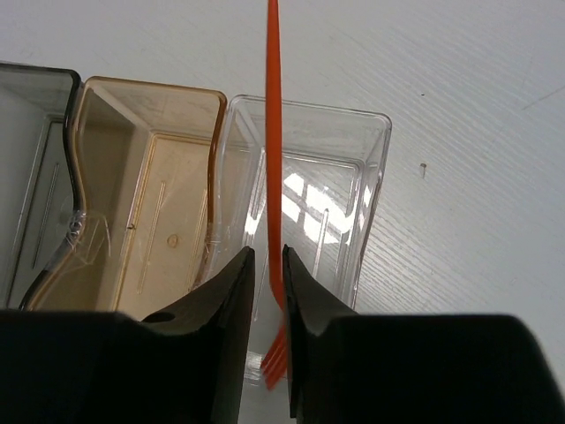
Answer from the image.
**Question:** Tell me how far it is between the point at (403,161) and the point at (45,117). Use mm.
**Answer:** roughly 261 millimetres

**Question:** Which sits in front relative to the camera, the point at (146,49) or the point at (96,240)?
**Answer:** the point at (96,240)

**Question:** Give me the depth of the point at (482,200). Use mm.
**Answer:** roughly 218 millimetres

**Question:** What distance separates the point at (232,74) from the camera, in mm?
**Answer:** roughly 247 millimetres

